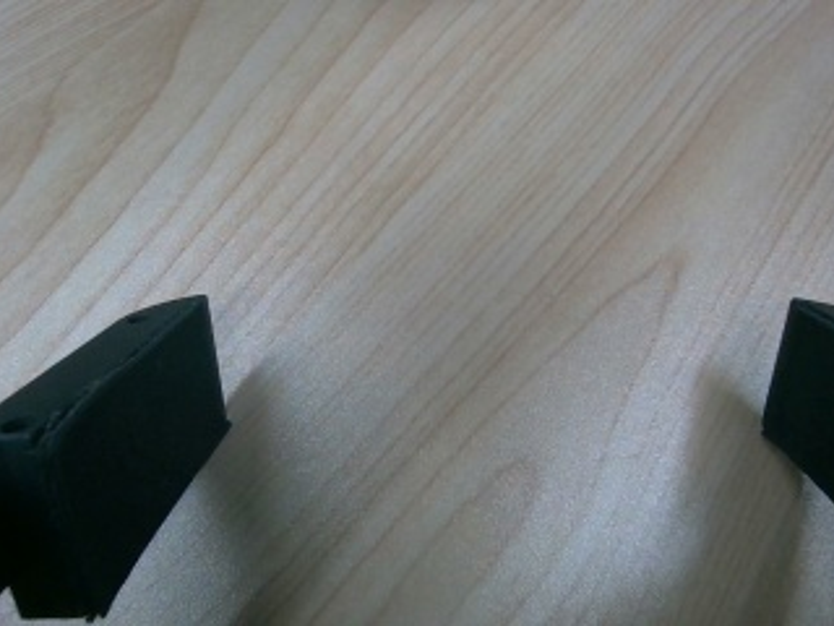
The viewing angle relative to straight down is 24 deg.
